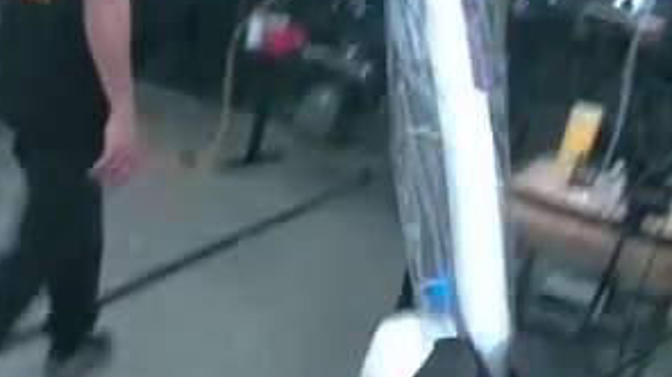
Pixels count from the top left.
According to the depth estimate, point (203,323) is 8.9 feet from the camera.
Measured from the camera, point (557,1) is 14.6 feet away.
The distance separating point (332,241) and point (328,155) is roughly 4.6 feet.
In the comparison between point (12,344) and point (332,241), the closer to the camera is point (12,344).
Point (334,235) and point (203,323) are 4.2 feet apart.
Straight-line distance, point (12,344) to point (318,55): 9.3 feet.
